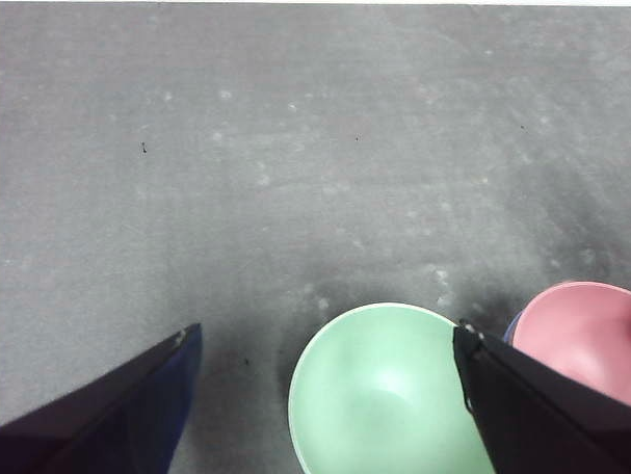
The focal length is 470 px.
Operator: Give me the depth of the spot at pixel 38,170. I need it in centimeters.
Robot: Around 48.4 cm
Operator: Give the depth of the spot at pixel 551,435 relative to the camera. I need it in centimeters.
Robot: Around 8.5 cm
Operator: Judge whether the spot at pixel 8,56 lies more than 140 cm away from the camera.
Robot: Nope
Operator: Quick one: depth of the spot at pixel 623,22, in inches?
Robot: Around 32.5 in
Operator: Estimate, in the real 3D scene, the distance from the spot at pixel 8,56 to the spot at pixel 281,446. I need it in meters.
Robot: Around 0.558 m
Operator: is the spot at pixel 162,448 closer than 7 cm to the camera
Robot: Nope
